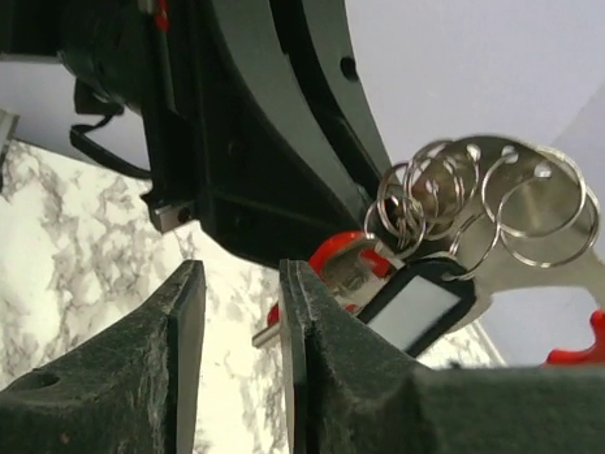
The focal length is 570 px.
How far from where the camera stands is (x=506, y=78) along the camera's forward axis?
81.1cm

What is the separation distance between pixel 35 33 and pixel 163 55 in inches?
4.89

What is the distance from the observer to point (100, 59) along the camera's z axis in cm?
22.3

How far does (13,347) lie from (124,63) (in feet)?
1.120

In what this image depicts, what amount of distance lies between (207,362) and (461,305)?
1.469 ft

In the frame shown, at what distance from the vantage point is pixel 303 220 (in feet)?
0.606

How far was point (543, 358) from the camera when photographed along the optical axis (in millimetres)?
825

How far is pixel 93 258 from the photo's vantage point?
1.890 ft

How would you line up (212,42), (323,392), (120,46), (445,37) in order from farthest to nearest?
1. (445,37)
2. (120,46)
3. (212,42)
4. (323,392)

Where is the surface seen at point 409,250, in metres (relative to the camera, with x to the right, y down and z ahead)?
(0.028, 0.006, 0.154)

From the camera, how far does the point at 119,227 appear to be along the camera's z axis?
2.079 ft

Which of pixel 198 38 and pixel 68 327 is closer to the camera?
pixel 198 38

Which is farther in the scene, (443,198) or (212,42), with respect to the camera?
(212,42)

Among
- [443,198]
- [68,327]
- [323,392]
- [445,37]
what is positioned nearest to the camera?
[323,392]

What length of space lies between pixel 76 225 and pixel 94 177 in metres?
0.101

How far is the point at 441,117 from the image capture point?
828 millimetres

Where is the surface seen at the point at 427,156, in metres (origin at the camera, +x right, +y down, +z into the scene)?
(0.032, -0.018, 0.148)

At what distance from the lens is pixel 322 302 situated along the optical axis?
0.111 m

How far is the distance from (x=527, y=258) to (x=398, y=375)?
0.073m

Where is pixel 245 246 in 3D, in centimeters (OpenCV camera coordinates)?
(-2.1, 0.7, 20.3)

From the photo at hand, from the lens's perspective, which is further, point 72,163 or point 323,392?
point 72,163

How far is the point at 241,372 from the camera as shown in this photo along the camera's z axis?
0.569 m

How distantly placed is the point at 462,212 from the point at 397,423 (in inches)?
4.27
